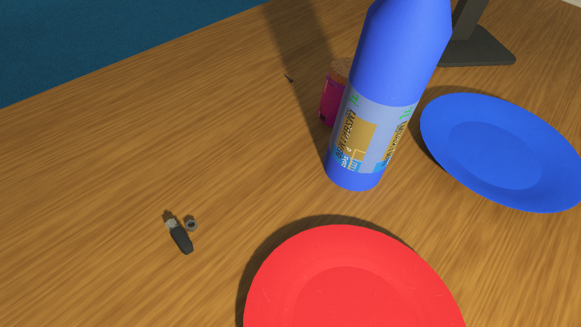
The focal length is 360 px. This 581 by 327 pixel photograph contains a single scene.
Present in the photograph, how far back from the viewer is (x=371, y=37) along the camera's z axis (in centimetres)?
36.6

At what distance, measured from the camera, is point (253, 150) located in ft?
1.780

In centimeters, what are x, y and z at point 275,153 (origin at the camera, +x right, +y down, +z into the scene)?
(-2.2, -1.5, 54.5)

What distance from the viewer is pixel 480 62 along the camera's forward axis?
784 millimetres

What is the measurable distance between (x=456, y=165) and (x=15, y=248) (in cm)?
59.0

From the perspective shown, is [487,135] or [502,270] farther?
[487,135]

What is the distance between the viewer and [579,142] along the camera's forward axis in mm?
658

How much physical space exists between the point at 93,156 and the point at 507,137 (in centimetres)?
66.1

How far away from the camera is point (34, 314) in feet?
1.183

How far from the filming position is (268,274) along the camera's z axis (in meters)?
0.405

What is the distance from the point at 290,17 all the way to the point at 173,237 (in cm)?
59.5

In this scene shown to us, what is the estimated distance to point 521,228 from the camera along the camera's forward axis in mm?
511

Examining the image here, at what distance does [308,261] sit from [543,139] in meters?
0.486

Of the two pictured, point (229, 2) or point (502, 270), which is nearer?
point (502, 270)

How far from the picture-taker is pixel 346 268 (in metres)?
0.431

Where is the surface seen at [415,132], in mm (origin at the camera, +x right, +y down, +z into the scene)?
(212, -53, 619)

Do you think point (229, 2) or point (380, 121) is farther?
point (229, 2)
